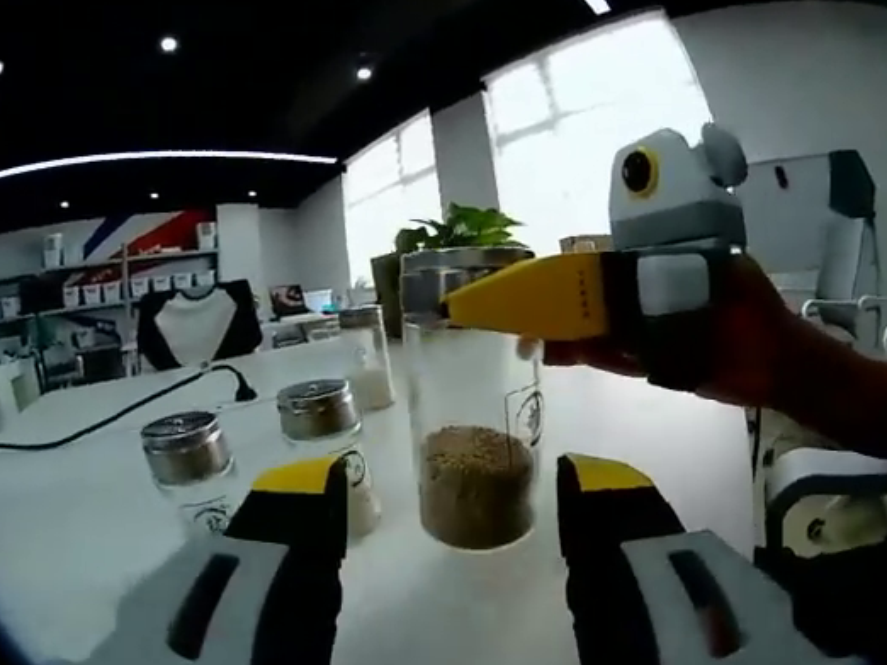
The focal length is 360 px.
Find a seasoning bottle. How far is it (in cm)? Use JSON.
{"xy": [474, 393], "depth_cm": 11.8}
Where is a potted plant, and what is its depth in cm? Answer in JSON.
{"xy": [468, 227], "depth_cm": 98.3}
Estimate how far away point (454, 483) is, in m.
0.12
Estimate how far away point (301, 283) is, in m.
5.14
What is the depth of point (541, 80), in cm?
235.5
